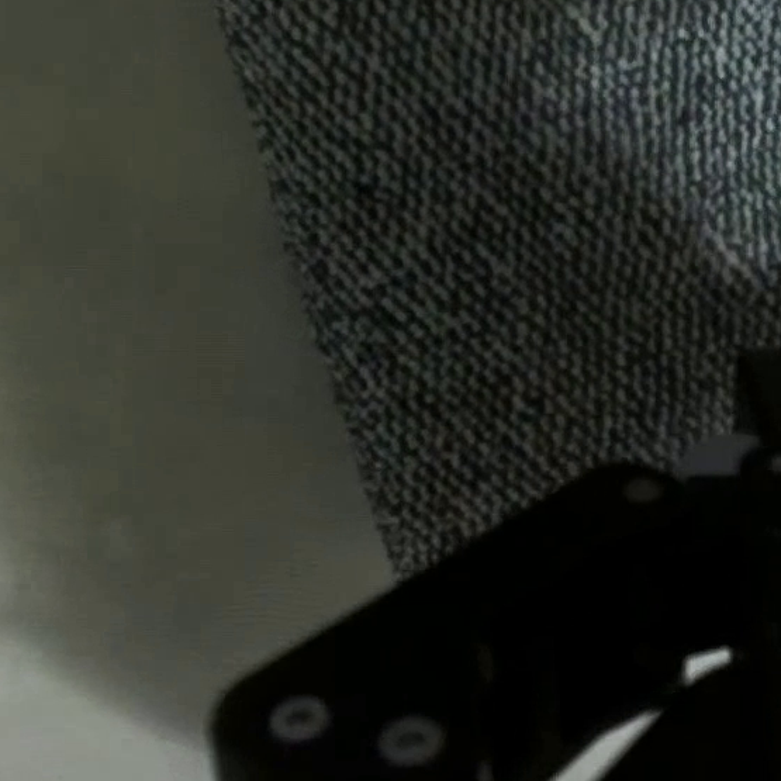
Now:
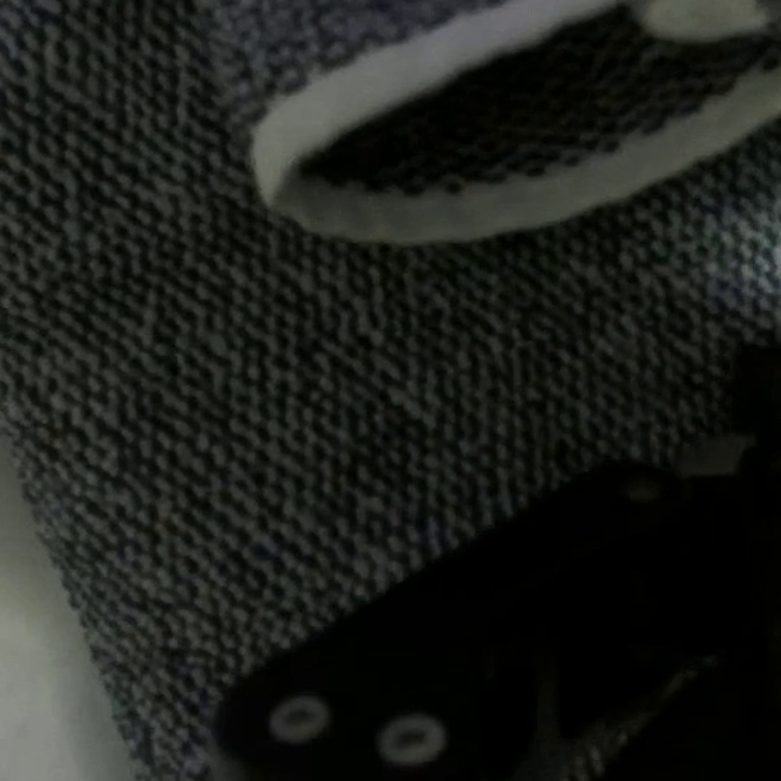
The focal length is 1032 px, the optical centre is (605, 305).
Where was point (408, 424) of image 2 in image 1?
[580, 38]
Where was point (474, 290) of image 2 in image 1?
out of view
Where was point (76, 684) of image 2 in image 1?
[219, 243]
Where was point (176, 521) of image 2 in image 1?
[381, 78]
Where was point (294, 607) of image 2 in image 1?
[473, 165]
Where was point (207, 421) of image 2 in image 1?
out of view
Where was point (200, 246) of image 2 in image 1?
out of view
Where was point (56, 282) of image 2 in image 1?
out of view
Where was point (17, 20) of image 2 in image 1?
out of view
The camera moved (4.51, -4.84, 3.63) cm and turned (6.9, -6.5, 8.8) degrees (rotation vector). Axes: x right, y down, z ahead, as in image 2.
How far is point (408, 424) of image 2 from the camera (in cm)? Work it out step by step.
Match in image 1: (580, 38)
Lens distortion: small
Without the rotation = (580, 38) rotated by (-6.9, 6.5, -8.8) degrees = (666, 164)
Parallax in y = 164 - 424 = -260 px
Pixels from centre = 164 - 305 = -141 px
Depth = (focal length · move down - pixels from centre · move ahead) / parallax = (1032 · (-4.84) - (-141) · 3.63) / (-260) = (-4994.88 - (-511.83)) / (-260) = -4483.05 / (-260) = 17.2 cm
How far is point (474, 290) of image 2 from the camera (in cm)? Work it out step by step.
Match in image 1: out of view, so can't triangulate
Estimated depth ≈ 17.6 cm
